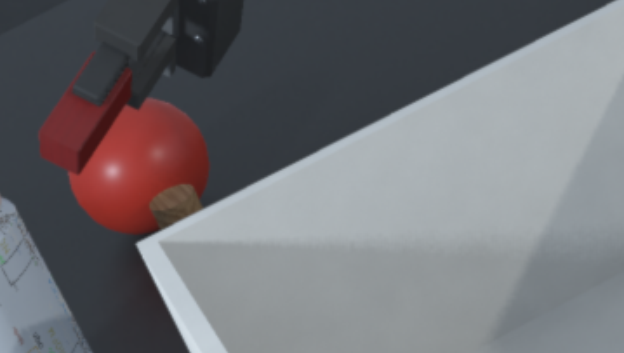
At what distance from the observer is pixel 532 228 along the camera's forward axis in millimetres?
821

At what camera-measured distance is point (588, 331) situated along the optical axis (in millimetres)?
811

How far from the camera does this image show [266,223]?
2.566 ft

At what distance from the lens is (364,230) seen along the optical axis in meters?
0.796

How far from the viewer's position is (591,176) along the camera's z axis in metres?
0.821

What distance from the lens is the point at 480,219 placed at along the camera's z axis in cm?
81.1

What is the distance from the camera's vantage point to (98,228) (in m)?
1.106

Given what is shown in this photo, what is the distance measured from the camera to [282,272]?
2.597ft

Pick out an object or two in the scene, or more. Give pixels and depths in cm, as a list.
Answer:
- block (82, 124): 83.1 cm
